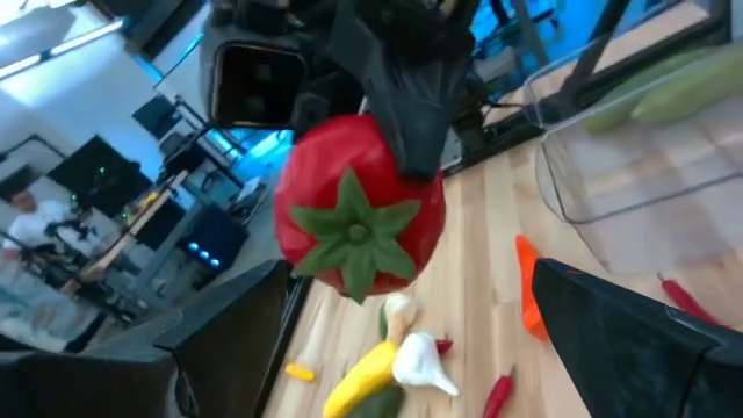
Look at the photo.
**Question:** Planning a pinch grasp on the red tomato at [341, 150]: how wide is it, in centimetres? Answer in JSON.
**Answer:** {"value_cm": 6.2}

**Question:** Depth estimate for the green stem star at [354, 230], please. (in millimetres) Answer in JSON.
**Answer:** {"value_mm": 128}

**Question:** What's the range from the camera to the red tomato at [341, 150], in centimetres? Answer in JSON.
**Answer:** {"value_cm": 12.7}

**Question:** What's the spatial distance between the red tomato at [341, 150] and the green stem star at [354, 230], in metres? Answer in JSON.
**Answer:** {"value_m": 0.027}

